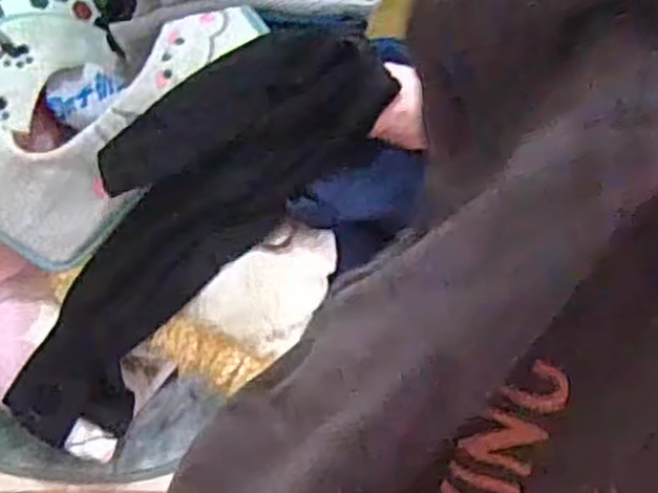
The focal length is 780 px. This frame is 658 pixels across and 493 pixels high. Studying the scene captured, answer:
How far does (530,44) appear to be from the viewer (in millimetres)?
260

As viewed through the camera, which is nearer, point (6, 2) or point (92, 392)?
point (92, 392)

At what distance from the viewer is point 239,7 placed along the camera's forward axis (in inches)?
31.40

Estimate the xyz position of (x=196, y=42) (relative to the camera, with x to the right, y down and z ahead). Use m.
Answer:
(-0.134, -0.207, 0.785)

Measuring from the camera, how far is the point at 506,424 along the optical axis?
318 mm

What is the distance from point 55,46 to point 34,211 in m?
0.222

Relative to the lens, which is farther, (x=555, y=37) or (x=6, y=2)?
(x=6, y=2)

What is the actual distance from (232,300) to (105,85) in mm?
301

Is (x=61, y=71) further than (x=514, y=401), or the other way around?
(x=61, y=71)

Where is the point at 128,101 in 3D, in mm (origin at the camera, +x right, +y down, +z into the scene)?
(-202, -147, 779)

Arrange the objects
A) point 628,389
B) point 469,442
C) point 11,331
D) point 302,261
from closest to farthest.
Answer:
point 628,389 < point 469,442 < point 302,261 < point 11,331

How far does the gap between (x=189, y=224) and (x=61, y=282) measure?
0.498 ft

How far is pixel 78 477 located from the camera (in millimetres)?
846

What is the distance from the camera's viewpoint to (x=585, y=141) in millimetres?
236

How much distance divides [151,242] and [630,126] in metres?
0.645

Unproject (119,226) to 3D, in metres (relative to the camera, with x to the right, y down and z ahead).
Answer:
(-0.221, -0.022, 0.814)

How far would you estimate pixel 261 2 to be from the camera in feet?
2.608

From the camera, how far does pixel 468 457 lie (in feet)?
1.082

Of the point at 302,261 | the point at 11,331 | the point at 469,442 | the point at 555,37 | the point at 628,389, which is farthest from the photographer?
the point at 11,331

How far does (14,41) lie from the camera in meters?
0.879

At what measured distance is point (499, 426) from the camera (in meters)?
0.319

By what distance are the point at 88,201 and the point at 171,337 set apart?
0.554 ft

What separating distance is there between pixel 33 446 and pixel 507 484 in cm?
66.6
